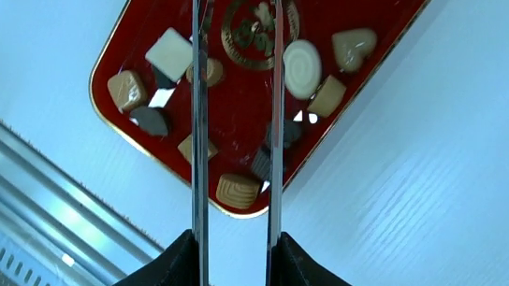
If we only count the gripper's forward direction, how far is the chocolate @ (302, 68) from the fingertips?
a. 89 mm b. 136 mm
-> b
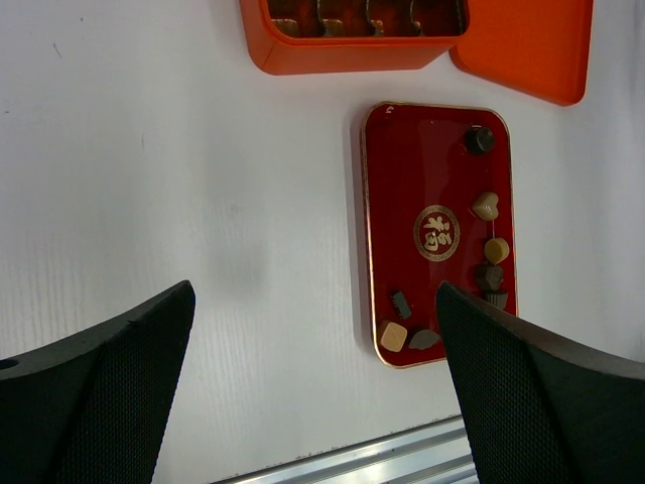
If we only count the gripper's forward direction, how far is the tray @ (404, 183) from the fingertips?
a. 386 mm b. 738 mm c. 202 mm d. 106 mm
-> c
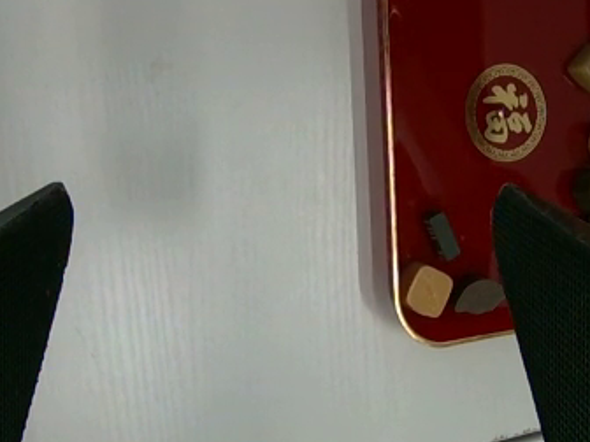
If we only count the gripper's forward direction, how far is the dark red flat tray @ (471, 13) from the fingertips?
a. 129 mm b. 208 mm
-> b
